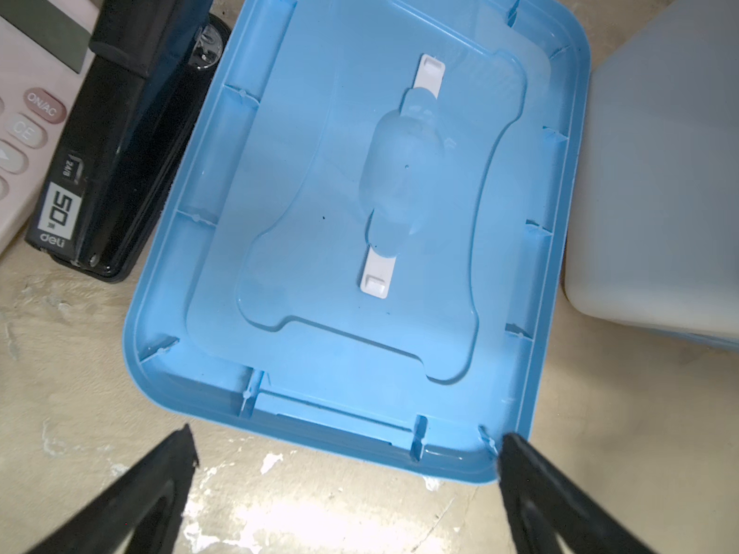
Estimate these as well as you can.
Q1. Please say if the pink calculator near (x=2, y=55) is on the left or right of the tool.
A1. left

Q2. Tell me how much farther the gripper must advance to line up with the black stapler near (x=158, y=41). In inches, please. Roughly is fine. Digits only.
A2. 4

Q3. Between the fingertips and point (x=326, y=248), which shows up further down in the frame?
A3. The fingertips

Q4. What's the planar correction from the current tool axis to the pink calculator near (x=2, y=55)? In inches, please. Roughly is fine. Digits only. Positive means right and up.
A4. (-6, 4)

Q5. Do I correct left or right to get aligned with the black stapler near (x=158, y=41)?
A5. left

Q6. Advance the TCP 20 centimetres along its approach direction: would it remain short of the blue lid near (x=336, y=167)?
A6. No

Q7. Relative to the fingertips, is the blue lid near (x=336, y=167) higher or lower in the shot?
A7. Higher

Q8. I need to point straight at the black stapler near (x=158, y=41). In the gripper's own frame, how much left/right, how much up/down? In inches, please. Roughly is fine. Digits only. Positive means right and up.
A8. (-3, 4)

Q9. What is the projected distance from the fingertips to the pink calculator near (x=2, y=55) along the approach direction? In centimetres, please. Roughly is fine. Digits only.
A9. 11

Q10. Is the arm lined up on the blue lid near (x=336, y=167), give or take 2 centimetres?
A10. No

